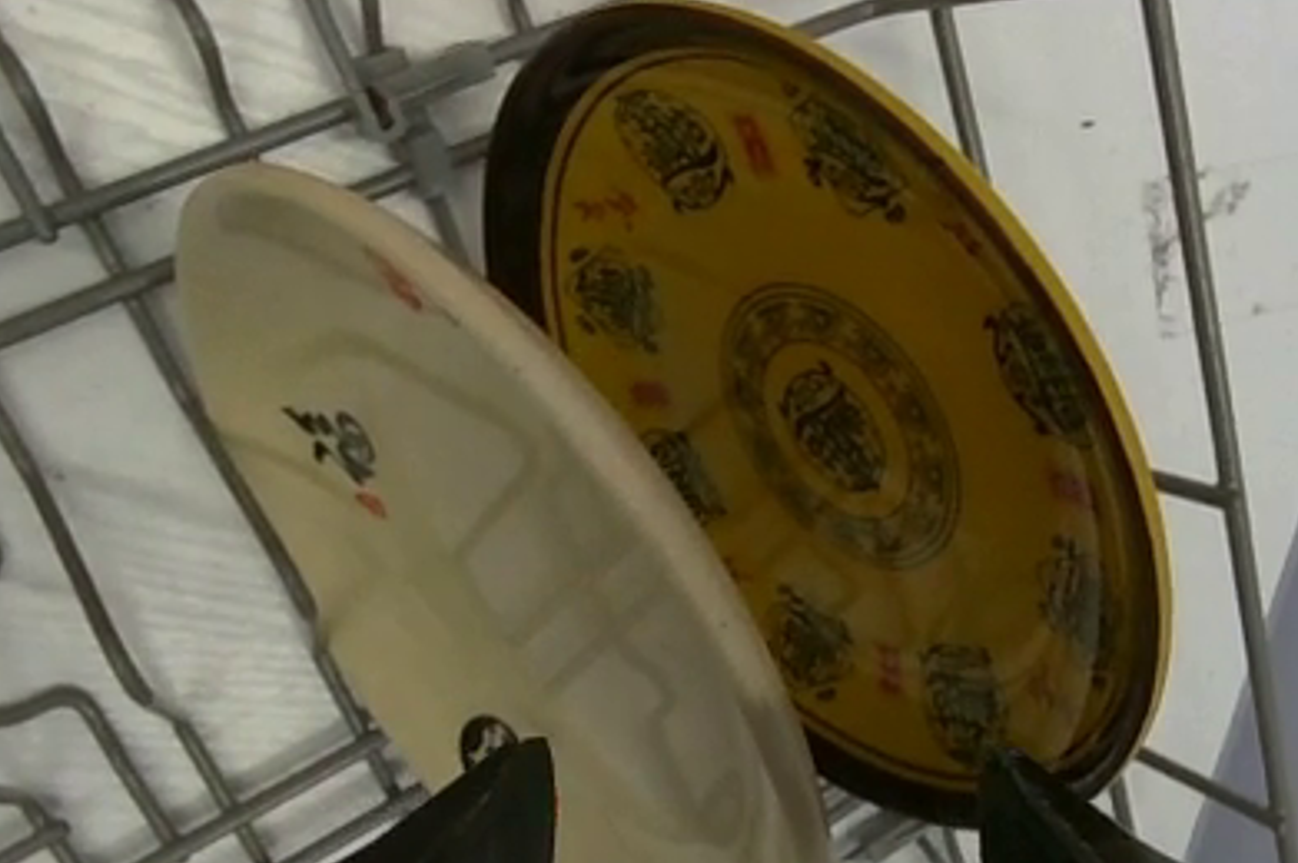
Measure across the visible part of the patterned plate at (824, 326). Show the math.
Actual span ≈ 13.8 cm
Opposite edges: (597, 11), (1107, 776)
Span in the image = √((1107 − 597)² + (776 − 11)²) = 919 px
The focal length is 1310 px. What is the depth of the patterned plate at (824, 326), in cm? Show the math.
Depth = focal length × actual span ÷ span in the image = 1310 × 13.8 ÷ 919 = 19.7 cm
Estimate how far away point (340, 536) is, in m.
0.248
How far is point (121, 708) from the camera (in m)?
0.248
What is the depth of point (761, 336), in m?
0.226
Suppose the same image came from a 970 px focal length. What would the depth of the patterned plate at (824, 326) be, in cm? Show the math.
Depth = focal length × actual span ÷ span in the image = 970 × 13.8 ÷ 919 = 14.6 cm
